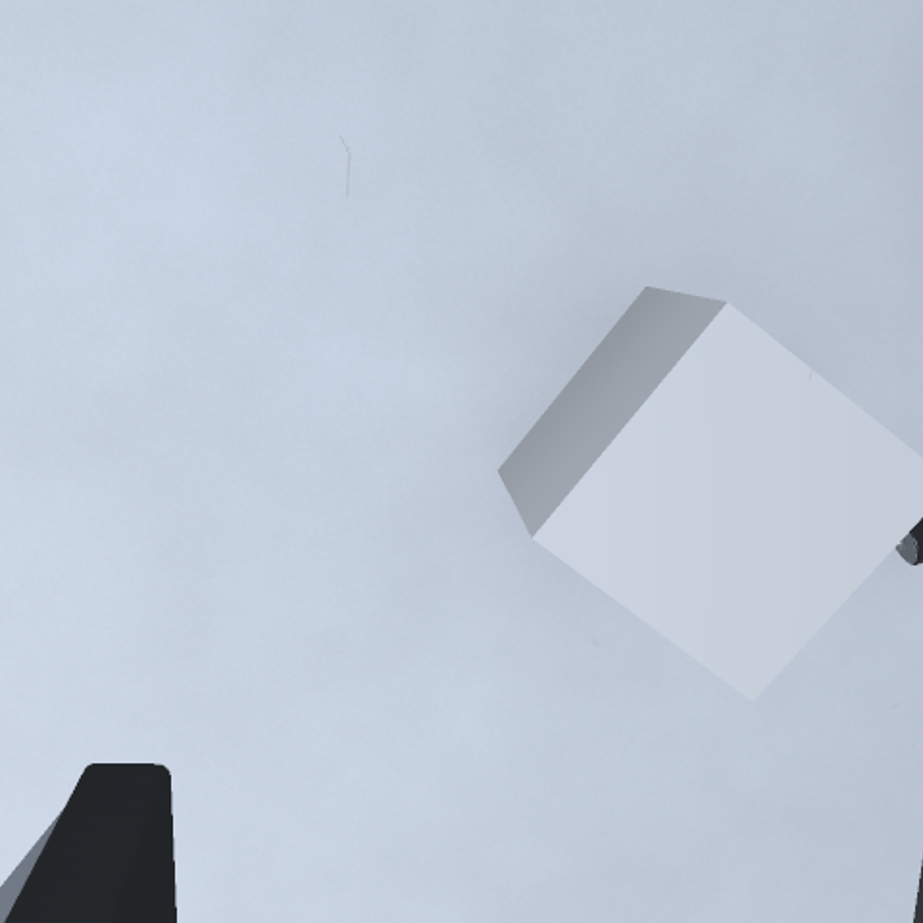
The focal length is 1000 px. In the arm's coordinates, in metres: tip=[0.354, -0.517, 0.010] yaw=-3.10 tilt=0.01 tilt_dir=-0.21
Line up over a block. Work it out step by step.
Block: at (716, 485)
Spot straight below the gripper: (458, 541)
Gap right in the picture ≈ 0.034 m
Gap up in the picture ≈ 0.024 m
Picture right, in the arm's axes = (cos(yaw), sin(yaw)) = (cos(-3.10), sin(-3.10)) = (-0.999, -0.042)
Picture up, in the arm's axes = (-sin(yaw), cos(yaw)) = (0.042, -0.999)
Move = gap right × picture right + gap up × picture up = 0.034 × (-0.999, -0.042) + 0.024 × (0.042, -0.999) = (-0.033, -0.025) m
Goal = tip + move = (0.354, -0.517) + (-0.033, -0.025) = (0.321, -0.542) m
Distance to move = √((-0.033)² + (-0.025)²) = 0.041 m
Lined up to begin with (within 0.02 m)? 0.041 ≥ 0.02, so no
